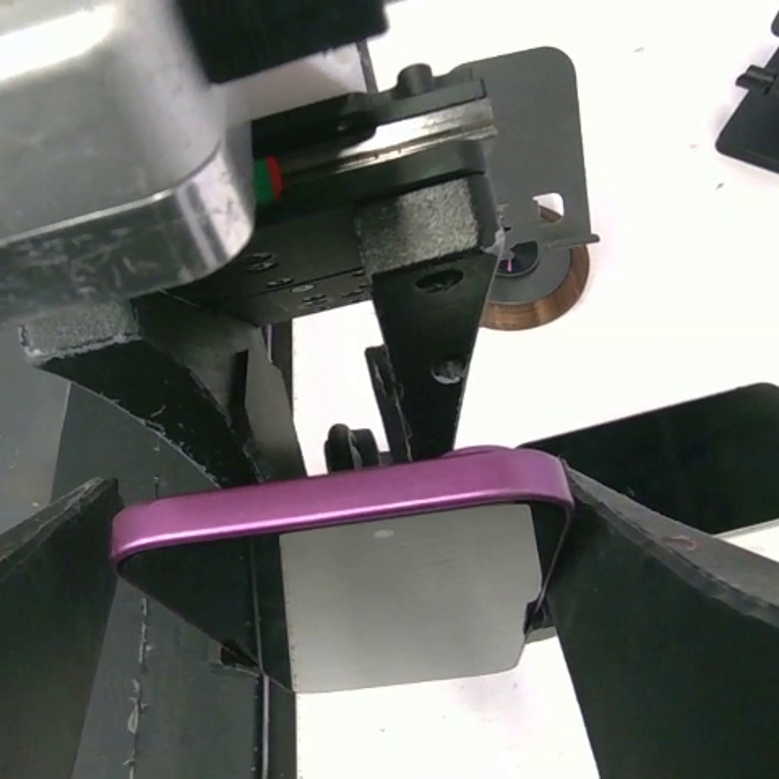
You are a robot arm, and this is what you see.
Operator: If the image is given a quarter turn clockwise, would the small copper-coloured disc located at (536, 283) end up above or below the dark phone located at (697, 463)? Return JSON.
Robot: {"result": "above"}
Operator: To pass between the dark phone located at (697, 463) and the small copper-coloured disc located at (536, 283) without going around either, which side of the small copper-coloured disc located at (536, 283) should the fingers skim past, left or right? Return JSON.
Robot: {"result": "right"}
